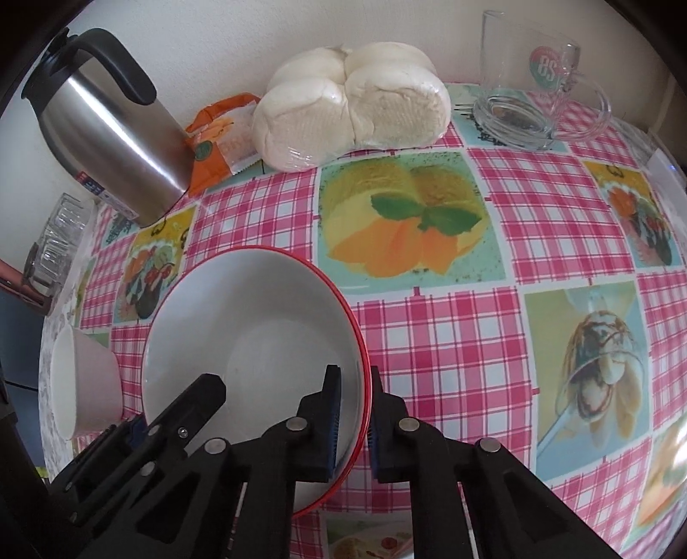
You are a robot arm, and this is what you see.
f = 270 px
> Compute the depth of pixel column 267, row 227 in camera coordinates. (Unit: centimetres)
18.9 cm
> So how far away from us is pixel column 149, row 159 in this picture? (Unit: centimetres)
19.8 cm
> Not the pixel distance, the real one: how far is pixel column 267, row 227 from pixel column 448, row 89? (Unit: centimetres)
25.0 cm
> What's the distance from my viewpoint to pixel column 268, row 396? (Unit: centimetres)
13.7 cm
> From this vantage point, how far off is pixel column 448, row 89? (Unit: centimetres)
22.5 cm
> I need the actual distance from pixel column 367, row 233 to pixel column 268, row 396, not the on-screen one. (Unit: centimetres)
11.6 cm
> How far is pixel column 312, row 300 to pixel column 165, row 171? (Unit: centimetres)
24.2 cm
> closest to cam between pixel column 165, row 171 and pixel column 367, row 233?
Pixel column 367, row 233
